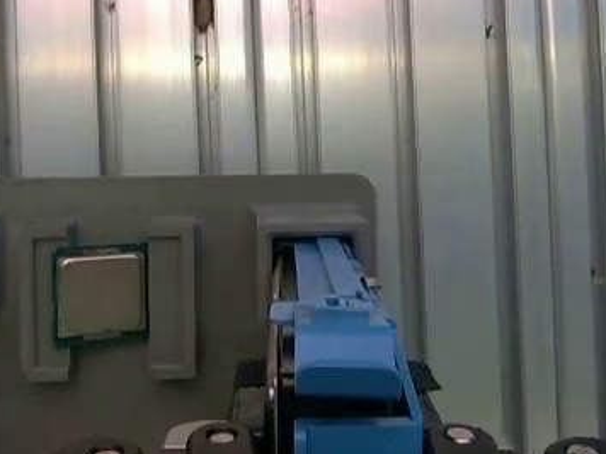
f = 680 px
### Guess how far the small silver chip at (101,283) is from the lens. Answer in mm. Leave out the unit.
252

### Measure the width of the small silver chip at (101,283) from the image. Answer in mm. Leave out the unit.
32

